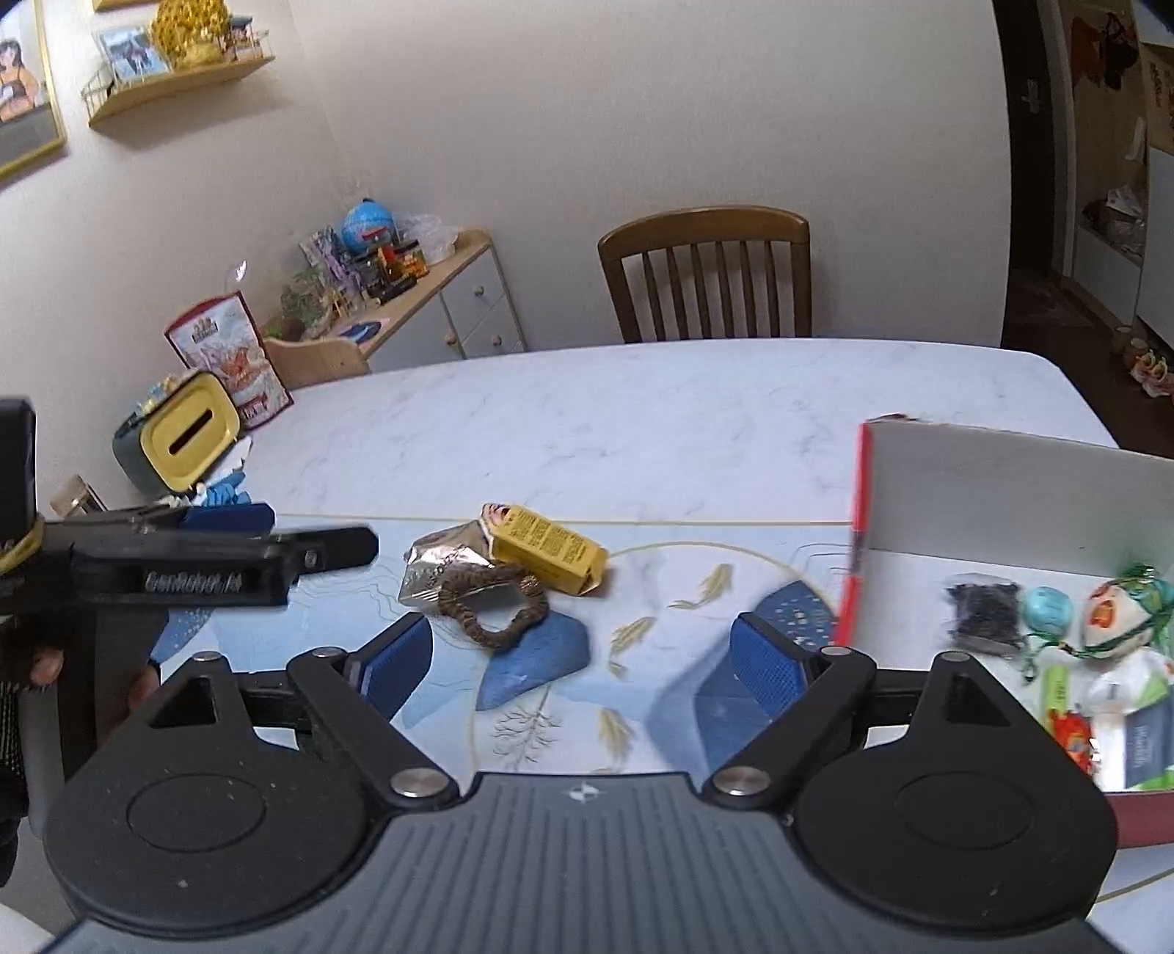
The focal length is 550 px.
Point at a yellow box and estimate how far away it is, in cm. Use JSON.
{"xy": [556, 555], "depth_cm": 37.6}
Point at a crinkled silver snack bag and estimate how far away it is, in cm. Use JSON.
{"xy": [458, 548], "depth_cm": 39.7}
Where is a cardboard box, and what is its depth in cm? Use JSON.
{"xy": [947, 501], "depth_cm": 29.8}
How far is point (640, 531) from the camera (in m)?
0.428
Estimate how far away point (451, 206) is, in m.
1.219
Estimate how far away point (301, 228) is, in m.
1.064
